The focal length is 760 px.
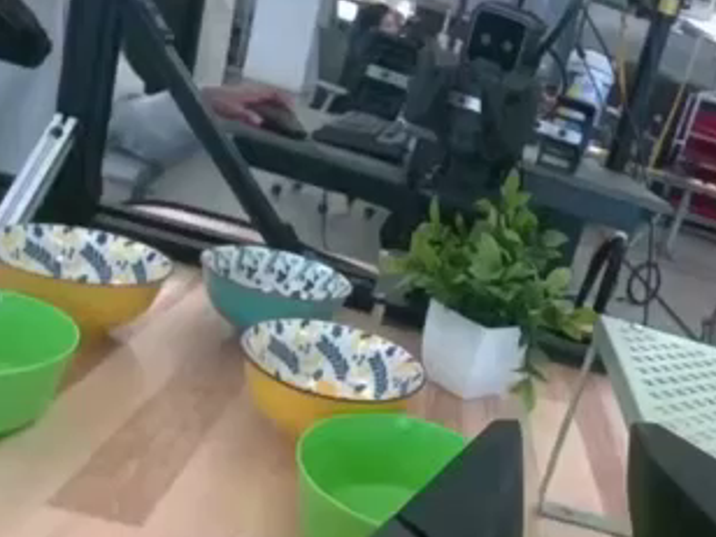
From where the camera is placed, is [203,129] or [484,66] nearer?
[484,66]

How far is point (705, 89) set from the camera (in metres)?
4.291

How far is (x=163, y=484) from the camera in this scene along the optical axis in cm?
42.5

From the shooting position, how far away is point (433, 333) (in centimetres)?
63.9

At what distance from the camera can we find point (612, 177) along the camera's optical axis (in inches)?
55.63

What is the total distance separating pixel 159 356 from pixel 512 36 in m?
0.358

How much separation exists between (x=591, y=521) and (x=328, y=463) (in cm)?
17.9

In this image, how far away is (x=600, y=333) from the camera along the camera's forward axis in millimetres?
426

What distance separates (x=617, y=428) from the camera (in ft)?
2.051

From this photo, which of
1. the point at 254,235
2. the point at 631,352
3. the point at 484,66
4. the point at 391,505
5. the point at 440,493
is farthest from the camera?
the point at 254,235

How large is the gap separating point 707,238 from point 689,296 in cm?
108.7

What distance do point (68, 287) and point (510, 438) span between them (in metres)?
0.476

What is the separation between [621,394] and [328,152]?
1.003 m

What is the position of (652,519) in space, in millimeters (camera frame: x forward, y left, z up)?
(85, -35, -30)

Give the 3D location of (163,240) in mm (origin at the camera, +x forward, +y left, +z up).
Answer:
(788, 183, 25)

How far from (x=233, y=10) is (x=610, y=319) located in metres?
4.353

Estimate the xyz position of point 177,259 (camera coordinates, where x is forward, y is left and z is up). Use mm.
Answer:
(787, 170, 7)

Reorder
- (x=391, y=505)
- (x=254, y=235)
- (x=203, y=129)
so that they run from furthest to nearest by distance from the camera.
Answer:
(x=254, y=235), (x=203, y=129), (x=391, y=505)

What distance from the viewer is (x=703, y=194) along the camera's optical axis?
4425 millimetres

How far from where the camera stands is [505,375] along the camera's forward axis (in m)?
0.644

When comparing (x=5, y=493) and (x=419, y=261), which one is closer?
(x=5, y=493)

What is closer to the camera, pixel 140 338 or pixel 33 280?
pixel 33 280

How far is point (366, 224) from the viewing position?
1340 mm
